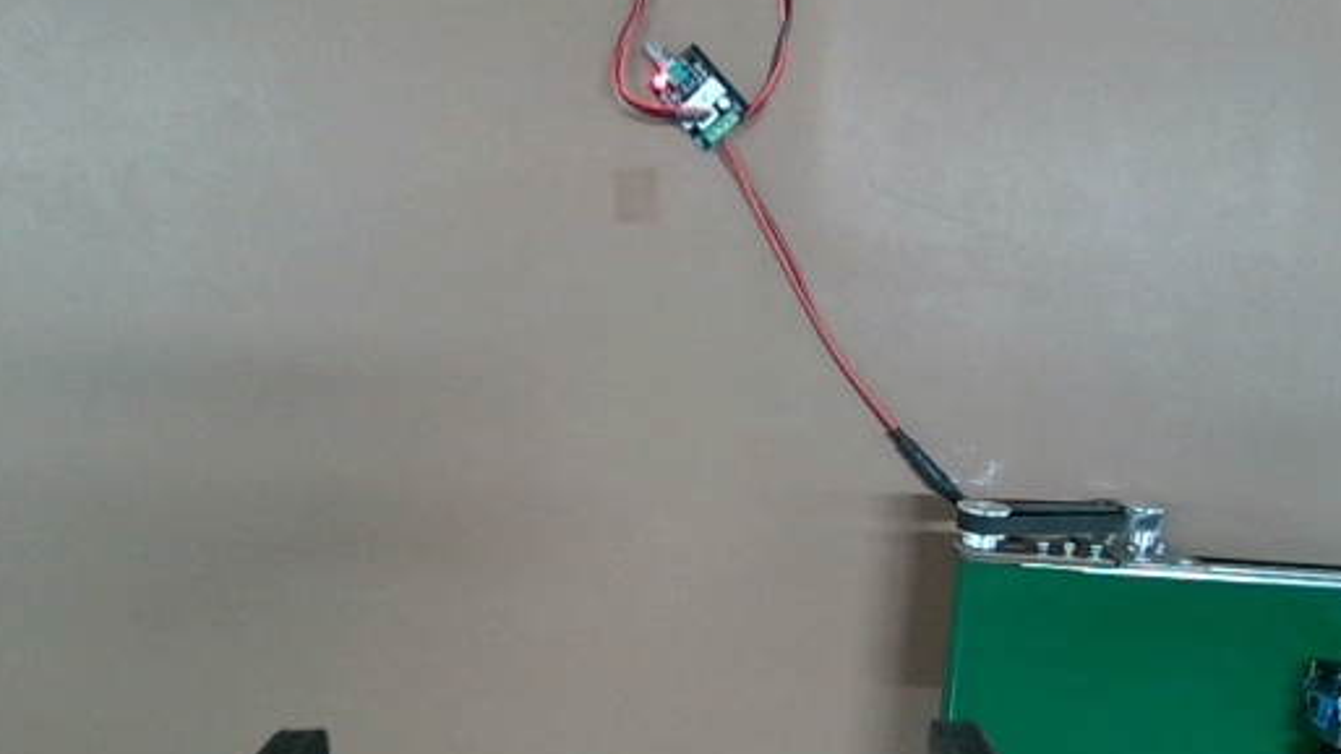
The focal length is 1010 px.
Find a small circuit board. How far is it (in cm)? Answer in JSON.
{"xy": [687, 82], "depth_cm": 55.1}
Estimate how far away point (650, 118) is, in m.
0.56
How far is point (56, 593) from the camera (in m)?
0.58
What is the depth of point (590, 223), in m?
0.57
